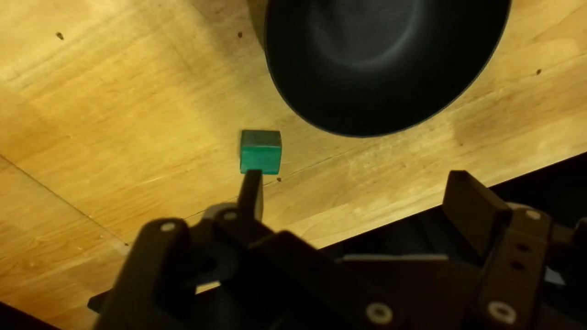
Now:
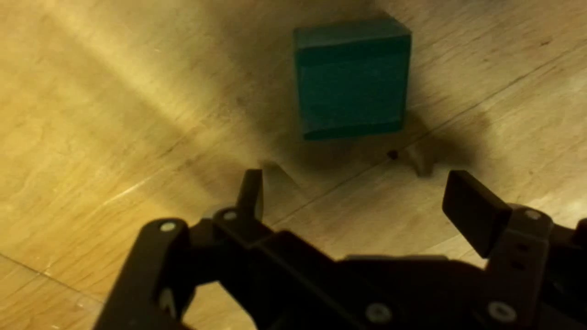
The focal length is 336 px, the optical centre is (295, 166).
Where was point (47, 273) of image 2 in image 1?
[90, 216]
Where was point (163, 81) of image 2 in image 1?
[183, 139]
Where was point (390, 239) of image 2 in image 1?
[275, 216]
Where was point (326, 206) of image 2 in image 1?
hidden
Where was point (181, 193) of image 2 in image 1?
[179, 184]
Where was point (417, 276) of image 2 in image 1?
on the gripper
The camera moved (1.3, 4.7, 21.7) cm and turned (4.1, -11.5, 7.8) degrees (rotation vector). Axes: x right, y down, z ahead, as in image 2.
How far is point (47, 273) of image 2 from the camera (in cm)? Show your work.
Same point in image 1: (90, 216)
Lens distortion: small
Corrected for the turn = (90, 216) rotated by (-4.1, 11.5, -7.8) degrees = (180, 256)
Disparity in x = 180 - 47 = 133 px
Pixels from centre = 180 - 295 = -115 px
Depth = (focal length * move right - pixels from centre * move ahead) / disparity = (336 * 1.3 - (-115) * 21.7) / 133 = (436.8 - (-2495.5)) / 133 = 2932.3 / 133 = 22.0 cm
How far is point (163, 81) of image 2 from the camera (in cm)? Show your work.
Same point in image 1: (183, 139)
Lens distortion: small
Corrected for the turn = (183, 139) rotated by (-4.1, 11.5, -7.8) degrees = (253, 174)
Disparity in y = 174 - 81 = 93 px
Pixels from centre = 174 - 166 = 8 px
Depth = (focal length * move down - pixels from centre * move ahead) / disparity = (336 * 4.7 - 8 * 21.7) / 93 = (1579.2 - 173.6) / 93 = 1405.6 / 93 = 15.1 cm
